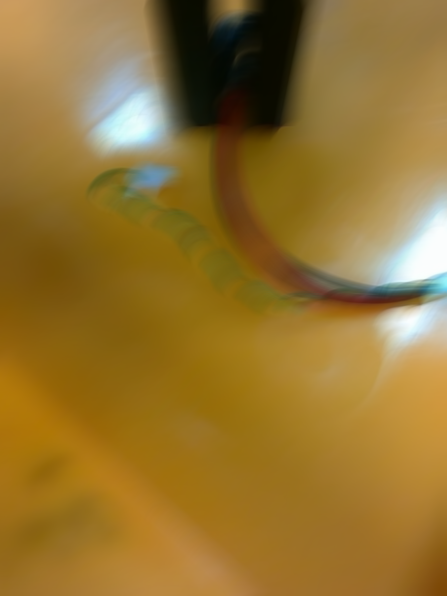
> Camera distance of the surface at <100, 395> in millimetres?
83
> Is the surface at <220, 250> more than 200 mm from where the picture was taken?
No.
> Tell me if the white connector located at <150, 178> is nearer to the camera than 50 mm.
No.
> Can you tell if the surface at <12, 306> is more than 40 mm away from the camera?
Yes.
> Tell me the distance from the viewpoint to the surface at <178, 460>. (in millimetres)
79
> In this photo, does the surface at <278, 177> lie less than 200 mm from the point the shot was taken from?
Yes.
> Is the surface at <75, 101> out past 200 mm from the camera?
No.
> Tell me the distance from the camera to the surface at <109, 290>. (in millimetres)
89
